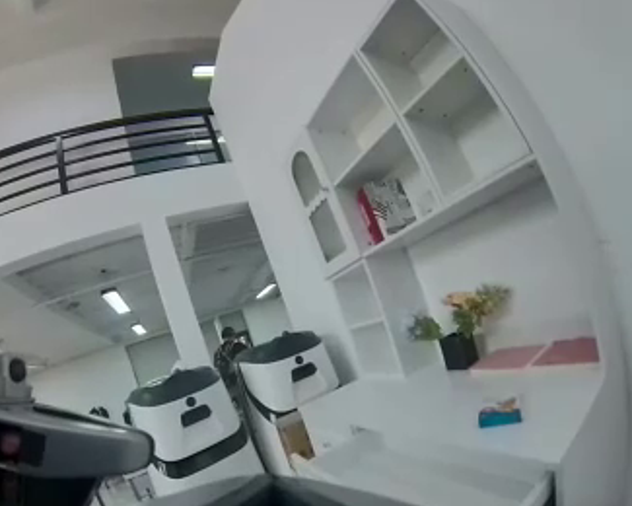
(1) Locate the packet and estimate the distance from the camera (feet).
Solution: (500, 415), 1.6 feet
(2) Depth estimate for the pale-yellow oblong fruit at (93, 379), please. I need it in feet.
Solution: not in frame
